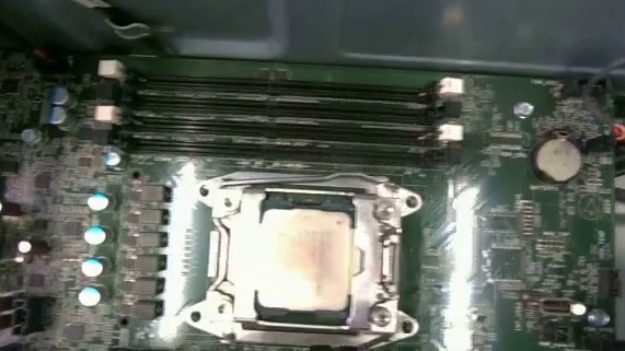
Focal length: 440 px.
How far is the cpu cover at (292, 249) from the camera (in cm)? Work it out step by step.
True size ~ 7.6 cm
Edge pixels: (290, 344), (294, 174)
Size in pixels = sqrt((294 - 290)**2 + (344 - 174)**2) = 170 px
Depth = focal length * true size / size in pixels = 440 * 7.6 / 170 = 19.7 cm
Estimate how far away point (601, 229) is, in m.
0.199
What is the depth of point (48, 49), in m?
0.194
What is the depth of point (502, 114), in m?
0.202
